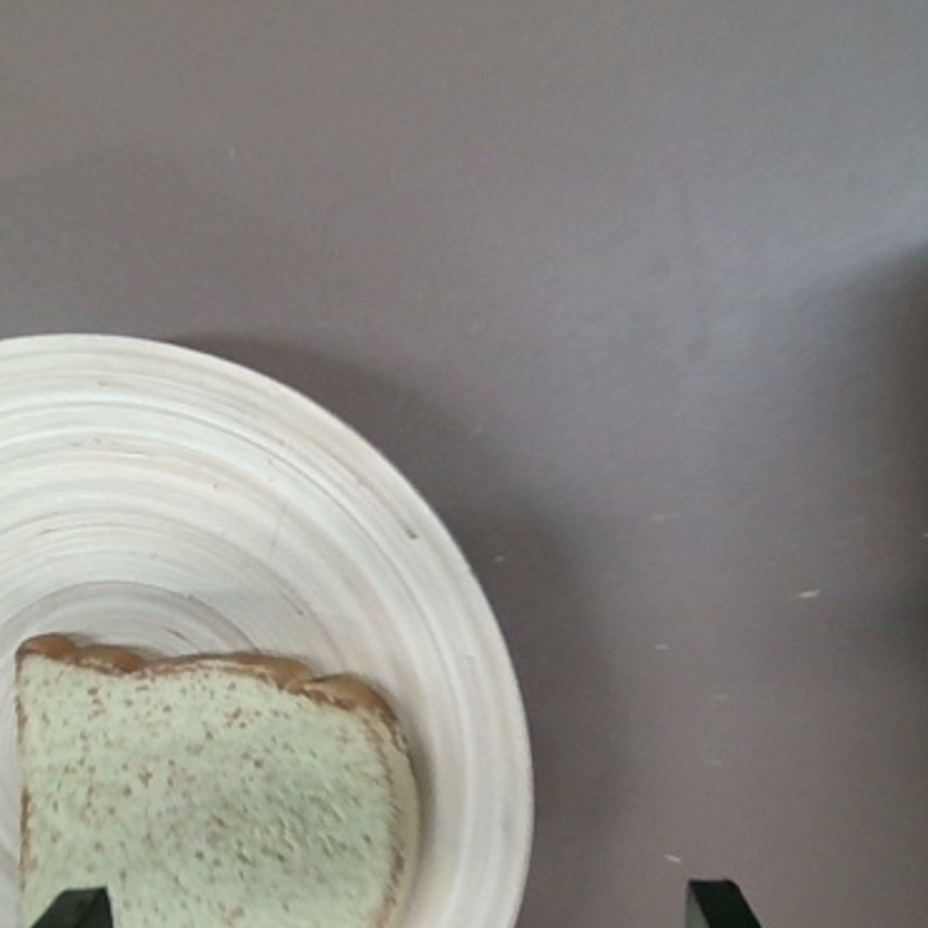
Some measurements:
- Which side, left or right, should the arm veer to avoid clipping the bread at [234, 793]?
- right
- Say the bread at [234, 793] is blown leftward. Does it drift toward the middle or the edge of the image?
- the edge
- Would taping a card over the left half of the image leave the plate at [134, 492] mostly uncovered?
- no
